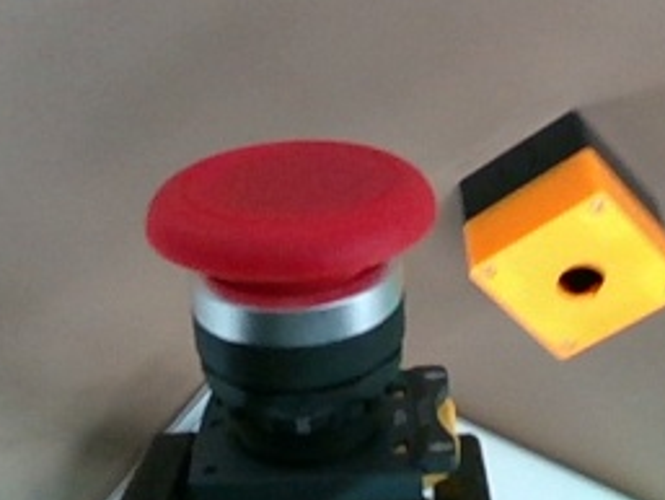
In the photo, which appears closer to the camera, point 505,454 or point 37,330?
point 37,330

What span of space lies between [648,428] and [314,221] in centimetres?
55.1

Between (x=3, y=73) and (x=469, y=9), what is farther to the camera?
(x=3, y=73)

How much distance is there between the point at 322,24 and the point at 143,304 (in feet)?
0.67

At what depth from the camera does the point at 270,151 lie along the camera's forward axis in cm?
15.4

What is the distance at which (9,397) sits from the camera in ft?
2.03

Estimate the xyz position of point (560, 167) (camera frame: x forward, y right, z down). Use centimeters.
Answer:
(45.2, 10.4, -3.8)

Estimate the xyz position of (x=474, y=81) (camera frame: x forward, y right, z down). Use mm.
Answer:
(459, 67, -79)

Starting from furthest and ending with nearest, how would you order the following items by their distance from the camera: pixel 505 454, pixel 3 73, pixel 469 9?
pixel 505 454 → pixel 3 73 → pixel 469 9

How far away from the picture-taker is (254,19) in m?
0.44

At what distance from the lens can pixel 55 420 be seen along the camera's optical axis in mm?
633

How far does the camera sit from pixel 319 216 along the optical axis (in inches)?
5.27

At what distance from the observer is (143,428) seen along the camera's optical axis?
636 mm

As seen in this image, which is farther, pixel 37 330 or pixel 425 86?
pixel 37 330

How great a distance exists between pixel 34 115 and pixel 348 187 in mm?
368

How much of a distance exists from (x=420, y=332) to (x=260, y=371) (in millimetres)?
443

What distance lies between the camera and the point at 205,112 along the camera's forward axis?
1.553 feet

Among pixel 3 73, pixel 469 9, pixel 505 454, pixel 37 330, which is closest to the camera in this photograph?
pixel 469 9

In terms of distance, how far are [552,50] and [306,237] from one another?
345 millimetres

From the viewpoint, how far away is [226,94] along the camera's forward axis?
0.47 metres

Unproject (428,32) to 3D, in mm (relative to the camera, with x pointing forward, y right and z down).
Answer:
(441, 43, -98)

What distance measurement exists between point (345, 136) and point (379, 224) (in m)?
0.35

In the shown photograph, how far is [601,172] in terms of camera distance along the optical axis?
1.449 feet
